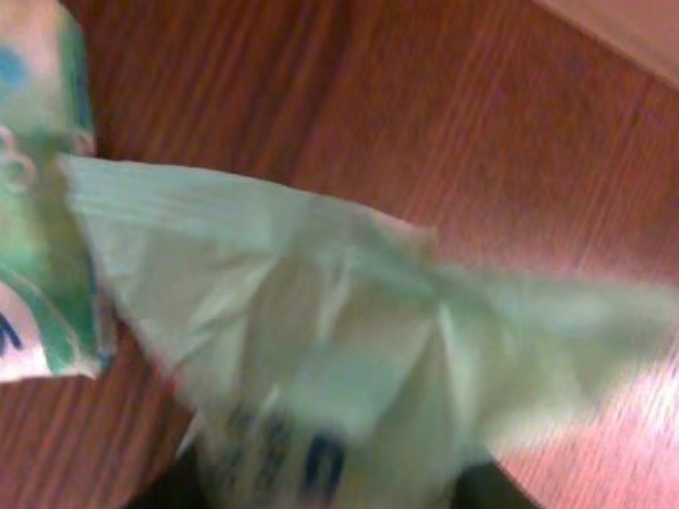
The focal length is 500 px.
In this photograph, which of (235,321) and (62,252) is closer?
(62,252)

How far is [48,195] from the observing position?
9.2cm

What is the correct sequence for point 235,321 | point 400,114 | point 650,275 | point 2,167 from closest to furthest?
point 2,167
point 235,321
point 400,114
point 650,275

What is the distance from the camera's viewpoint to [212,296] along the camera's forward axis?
117 millimetres

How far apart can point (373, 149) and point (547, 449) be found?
0.107 metres

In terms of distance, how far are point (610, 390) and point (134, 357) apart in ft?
0.474

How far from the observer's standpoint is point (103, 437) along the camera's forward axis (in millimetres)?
125

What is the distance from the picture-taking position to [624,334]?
0.160 m

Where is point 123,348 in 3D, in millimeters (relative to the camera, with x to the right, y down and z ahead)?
(-53, 23, 122)

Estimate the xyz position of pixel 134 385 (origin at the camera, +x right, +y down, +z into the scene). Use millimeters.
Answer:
(-52, 33, 124)

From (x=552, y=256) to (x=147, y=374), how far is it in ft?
0.392

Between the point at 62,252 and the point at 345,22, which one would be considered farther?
the point at 345,22

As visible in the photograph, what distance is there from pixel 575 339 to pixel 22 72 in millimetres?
159

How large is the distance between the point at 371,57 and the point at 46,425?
12.6 cm

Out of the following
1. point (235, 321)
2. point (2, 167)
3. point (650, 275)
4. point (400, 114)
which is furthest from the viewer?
point (650, 275)

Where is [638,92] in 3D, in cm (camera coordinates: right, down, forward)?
(9.3, -5.0, 15.4)

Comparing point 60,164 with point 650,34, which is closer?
point 60,164

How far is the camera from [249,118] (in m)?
0.128

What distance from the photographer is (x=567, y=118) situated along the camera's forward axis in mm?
149

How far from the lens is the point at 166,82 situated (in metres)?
0.122

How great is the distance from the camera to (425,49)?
137 mm

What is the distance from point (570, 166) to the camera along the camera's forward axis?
15.0 cm
